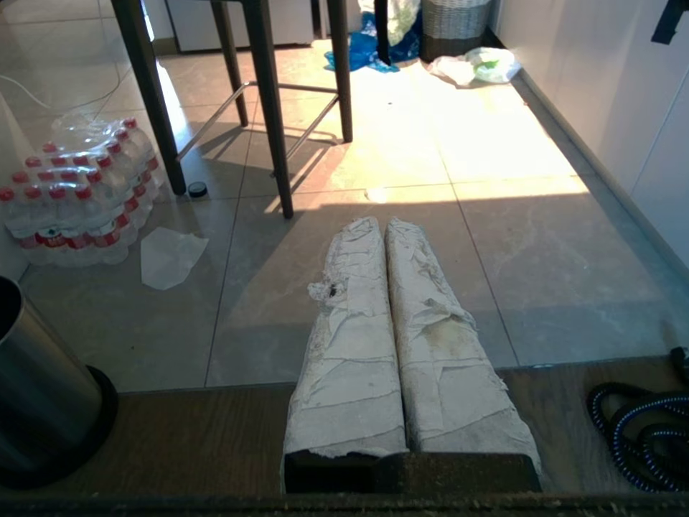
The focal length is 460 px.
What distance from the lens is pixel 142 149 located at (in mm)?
1264

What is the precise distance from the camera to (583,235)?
116.2cm

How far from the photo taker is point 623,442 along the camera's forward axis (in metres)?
0.756

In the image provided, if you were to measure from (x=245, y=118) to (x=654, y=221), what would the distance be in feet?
4.120

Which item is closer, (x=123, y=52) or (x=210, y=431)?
(x=210, y=431)

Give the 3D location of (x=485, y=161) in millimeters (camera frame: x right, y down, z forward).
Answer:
(429, -297, 1417)

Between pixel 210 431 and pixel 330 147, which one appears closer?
pixel 210 431

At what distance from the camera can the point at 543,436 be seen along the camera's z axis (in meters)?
0.801

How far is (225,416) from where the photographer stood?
85.1 centimetres

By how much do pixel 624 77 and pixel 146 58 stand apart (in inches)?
44.57

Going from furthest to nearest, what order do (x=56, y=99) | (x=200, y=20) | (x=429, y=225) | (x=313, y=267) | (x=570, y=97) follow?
1. (x=200, y=20)
2. (x=56, y=99)
3. (x=570, y=97)
4. (x=429, y=225)
5. (x=313, y=267)

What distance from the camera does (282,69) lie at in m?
1.997

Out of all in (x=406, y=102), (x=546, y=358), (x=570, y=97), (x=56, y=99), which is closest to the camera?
(x=546, y=358)

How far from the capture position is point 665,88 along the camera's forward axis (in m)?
0.960

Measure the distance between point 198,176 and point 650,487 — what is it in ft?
4.319

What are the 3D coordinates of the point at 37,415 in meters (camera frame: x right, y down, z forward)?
(-0.471, 0.241, 0.701)

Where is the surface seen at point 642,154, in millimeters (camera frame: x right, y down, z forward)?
(679, -238, 1053)

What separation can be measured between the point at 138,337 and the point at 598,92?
50.21 inches

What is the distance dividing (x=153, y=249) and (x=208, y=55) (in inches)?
52.37

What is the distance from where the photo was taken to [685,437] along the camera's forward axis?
76.5cm

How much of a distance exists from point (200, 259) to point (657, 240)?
1.100 m

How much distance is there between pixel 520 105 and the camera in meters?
1.660

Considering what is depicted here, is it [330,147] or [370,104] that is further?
[370,104]
